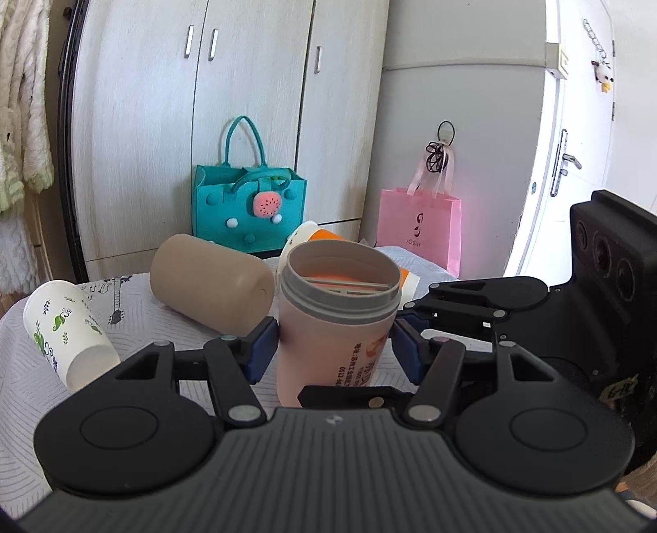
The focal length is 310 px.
Quick one: the spot at x=174, y=75 or the spot at x=311, y=399, which is farther out from the camera? Reply in plain English.
Answer: In this photo, of the spot at x=311, y=399 and the spot at x=174, y=75, the more distant one is the spot at x=174, y=75.
Would you say the spot at x=151, y=28 is behind the spot at x=240, y=34, depth-wise, from the camera's view? (Y/N)
Answer: N.
What depth does the camera see the spot at x=335, y=143 at? Reply in plain English.
Answer: The spot at x=335, y=143 is at a depth of 105.7 cm.
